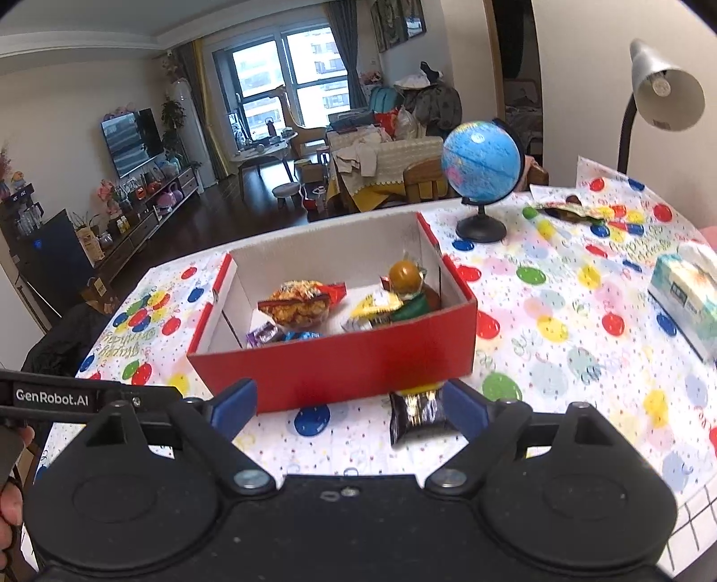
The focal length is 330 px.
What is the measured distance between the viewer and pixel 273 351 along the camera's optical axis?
27.9 centimetres

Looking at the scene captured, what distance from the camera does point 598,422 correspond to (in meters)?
0.070

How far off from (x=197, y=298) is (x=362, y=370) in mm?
392

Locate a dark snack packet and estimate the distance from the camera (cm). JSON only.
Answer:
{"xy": [417, 414], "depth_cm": 28.7}

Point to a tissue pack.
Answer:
(686, 291)

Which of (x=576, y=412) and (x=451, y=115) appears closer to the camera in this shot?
(x=576, y=412)

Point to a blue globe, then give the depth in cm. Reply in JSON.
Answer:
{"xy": [482, 168], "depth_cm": 44.3}

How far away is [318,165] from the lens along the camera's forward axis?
9.921 ft

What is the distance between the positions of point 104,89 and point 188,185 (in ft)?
5.743

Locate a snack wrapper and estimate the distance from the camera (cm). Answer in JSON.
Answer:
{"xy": [565, 211], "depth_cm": 54.5}

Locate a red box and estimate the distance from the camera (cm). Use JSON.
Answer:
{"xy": [341, 367], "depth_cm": 30.1}

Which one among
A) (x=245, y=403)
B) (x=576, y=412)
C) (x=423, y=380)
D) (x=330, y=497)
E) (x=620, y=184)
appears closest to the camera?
(x=330, y=497)

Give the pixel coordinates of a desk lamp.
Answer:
(663, 85)

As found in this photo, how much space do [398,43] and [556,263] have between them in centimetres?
319.7

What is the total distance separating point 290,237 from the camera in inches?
17.47

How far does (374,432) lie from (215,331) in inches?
7.93

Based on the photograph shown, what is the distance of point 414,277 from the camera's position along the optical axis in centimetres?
36.5

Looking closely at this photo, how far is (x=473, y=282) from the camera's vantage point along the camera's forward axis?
1.499 ft

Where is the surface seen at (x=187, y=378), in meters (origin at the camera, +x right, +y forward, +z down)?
(-0.222, 0.405, 0.099)

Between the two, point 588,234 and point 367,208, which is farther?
point 367,208

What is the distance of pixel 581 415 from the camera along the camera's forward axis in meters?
0.073

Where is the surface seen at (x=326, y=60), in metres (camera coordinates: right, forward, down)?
(-0.355, 3.801, -3.474)

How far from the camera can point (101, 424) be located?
0.222ft
